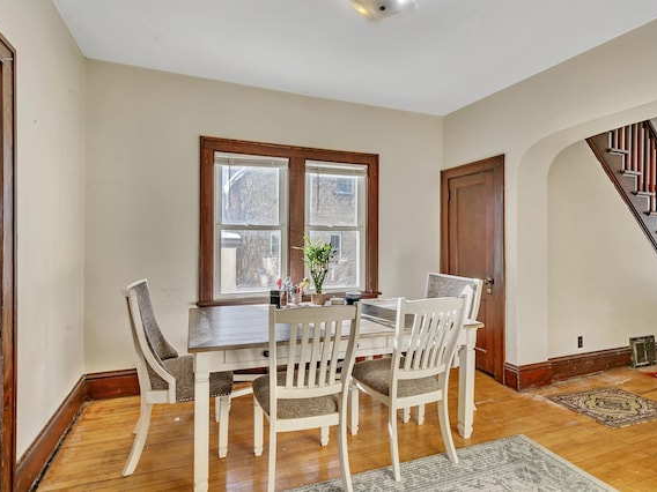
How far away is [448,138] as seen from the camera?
163 inches

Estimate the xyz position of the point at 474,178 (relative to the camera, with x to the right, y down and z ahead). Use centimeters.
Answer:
(147, -68, 380)

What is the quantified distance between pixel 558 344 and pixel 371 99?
297cm

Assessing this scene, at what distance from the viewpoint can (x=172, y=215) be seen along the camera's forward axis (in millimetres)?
3110

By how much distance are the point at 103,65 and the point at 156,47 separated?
22.2 inches

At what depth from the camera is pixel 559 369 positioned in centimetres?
354

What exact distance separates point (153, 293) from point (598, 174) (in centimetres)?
438

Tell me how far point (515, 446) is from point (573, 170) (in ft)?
8.78

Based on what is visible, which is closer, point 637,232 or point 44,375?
point 44,375

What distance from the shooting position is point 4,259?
159 centimetres

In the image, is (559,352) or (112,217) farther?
(559,352)

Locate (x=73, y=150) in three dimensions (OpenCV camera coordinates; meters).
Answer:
(-1.82, -0.68, 2.60)

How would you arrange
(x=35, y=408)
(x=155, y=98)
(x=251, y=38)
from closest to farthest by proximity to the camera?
1. (x=35, y=408)
2. (x=251, y=38)
3. (x=155, y=98)

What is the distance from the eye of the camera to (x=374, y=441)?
2.39 m

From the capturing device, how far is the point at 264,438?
2.45 m

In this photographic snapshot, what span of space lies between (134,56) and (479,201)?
329cm

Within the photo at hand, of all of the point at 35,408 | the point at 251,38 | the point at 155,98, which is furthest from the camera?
the point at 155,98

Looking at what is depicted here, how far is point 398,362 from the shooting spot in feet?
6.66

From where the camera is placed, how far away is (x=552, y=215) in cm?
358

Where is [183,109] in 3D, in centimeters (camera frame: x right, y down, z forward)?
(-124, -117, 315)

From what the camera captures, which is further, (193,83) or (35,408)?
(193,83)

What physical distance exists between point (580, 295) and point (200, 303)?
362cm

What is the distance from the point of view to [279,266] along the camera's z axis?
3527 millimetres
